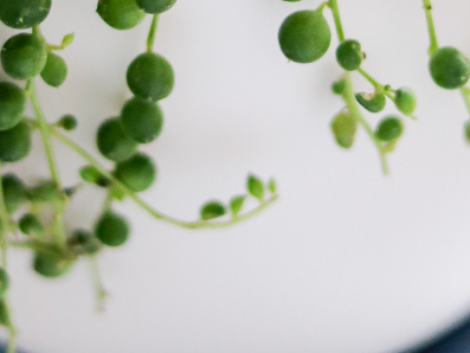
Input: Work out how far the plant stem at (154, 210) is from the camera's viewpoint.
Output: 33.8 cm
